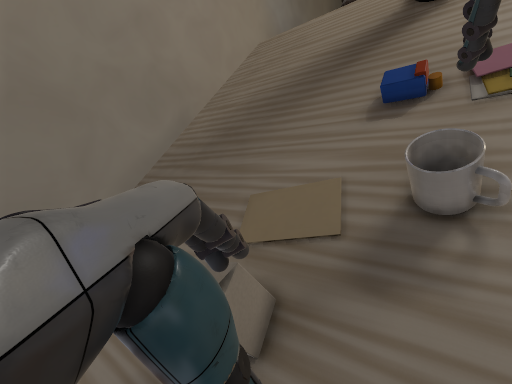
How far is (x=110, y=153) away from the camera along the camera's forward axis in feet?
5.21

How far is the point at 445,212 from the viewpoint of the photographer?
1.265ft

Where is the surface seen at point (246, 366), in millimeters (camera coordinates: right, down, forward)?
(-4, 76, 114)

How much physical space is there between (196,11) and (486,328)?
2.49 metres

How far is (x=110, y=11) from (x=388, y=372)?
208.5 centimetres

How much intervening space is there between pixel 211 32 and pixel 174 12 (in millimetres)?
359

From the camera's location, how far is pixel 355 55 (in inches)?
35.18

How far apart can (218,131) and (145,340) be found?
38.70 inches

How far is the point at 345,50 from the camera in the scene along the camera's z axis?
3.149ft

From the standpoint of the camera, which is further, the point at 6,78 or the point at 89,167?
the point at 89,167

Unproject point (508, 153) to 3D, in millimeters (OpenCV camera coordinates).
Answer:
(395, -60, 410)

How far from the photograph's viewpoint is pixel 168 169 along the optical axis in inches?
39.61

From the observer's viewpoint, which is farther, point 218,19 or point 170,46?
point 218,19

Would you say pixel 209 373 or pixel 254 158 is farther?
pixel 254 158

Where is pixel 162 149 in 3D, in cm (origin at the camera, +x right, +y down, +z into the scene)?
(-66.3, -30.1, 185.8)

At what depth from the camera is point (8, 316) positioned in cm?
5.3

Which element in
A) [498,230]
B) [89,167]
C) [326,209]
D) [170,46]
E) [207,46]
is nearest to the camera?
[498,230]

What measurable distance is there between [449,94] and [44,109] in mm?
1693

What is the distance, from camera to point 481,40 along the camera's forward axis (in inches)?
11.42

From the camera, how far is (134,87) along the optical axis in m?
1.70

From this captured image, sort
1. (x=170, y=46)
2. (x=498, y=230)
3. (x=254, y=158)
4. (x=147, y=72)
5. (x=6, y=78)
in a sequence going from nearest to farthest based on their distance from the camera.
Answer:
(x=498, y=230) < (x=254, y=158) < (x=6, y=78) < (x=147, y=72) < (x=170, y=46)

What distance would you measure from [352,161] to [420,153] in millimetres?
161

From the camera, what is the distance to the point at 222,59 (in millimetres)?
2302
